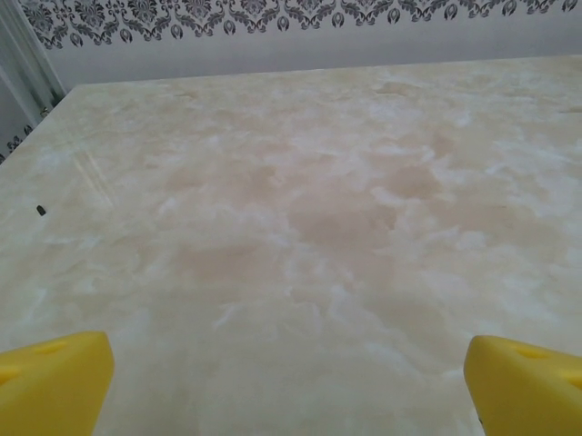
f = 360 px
How far away from the viewer does pixel [431, 112] sit?
[A] 317 millimetres [B] 497 millimetres
Answer: A
Pixel [547, 312] nearer to the lens than pixel [75, 194]?
[A] Yes [B] No
Answer: A
Please report the distance between the lens and pixel [338, 32].
[A] 220 millimetres [B] 675 millimetres [C] 1181 millimetres [D] 385 millimetres
Answer: D
How far does the camera sit from pixel [495, 373]?
[A] 81 millimetres [B] 20 millimetres [C] 40 millimetres
Answer: A
Compute the norm of the vector from pixel [431, 112] to pixel [338, 32].
[A] 609 millimetres [B] 147 millimetres [C] 379 millimetres [D] 236 millimetres
Answer: B
